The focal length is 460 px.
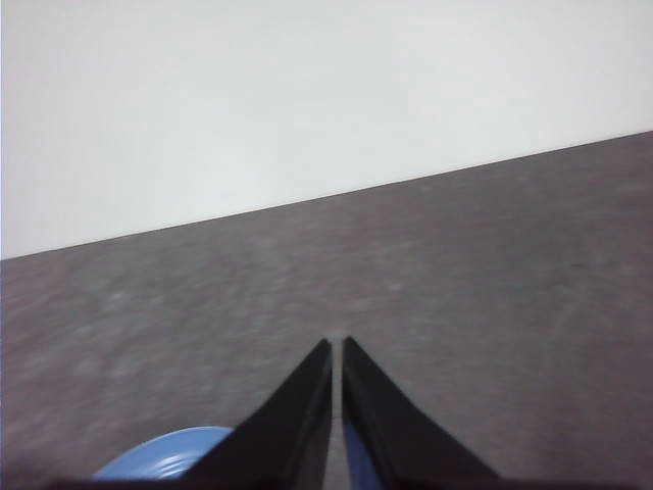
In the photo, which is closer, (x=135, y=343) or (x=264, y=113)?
(x=135, y=343)

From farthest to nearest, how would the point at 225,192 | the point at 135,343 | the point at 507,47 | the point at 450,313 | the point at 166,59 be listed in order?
the point at 225,192, the point at 166,59, the point at 507,47, the point at 135,343, the point at 450,313

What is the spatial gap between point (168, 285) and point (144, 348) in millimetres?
131

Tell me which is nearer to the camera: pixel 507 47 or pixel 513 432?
pixel 513 432

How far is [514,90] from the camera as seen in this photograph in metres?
0.654

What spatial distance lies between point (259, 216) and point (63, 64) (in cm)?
37.0

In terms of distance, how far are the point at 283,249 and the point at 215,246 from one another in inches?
5.04

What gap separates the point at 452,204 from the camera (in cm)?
64.4

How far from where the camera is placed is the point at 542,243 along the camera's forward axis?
20.47 inches

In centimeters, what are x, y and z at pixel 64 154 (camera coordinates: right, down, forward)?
(-45.6, -15.1, 78.2)

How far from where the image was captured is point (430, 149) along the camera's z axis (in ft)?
2.341

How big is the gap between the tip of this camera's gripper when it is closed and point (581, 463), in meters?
0.273

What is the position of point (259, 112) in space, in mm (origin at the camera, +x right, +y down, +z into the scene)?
(-115, -201, 708)

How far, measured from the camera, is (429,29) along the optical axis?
2.042 ft

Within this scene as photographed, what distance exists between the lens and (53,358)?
1.875ft

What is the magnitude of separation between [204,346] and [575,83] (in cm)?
60.0

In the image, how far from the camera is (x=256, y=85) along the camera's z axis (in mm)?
686

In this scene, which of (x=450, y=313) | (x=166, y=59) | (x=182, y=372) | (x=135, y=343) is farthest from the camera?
(x=166, y=59)

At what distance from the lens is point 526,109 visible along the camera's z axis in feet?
2.188

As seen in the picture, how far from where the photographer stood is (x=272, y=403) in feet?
0.287

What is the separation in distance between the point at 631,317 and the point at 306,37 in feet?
1.705

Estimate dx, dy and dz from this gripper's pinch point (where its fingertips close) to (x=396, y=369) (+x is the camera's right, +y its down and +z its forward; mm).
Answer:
(55, 84, 295)

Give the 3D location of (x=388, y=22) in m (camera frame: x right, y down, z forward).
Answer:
(0.072, -0.298, 0.623)

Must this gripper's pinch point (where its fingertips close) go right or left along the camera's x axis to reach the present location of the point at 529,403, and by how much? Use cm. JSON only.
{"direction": "right", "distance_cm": 14.8}

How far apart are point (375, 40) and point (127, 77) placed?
1.236ft

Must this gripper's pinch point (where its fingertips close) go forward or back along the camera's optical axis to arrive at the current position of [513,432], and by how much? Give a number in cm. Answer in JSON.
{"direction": "forward", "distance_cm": 21.6}
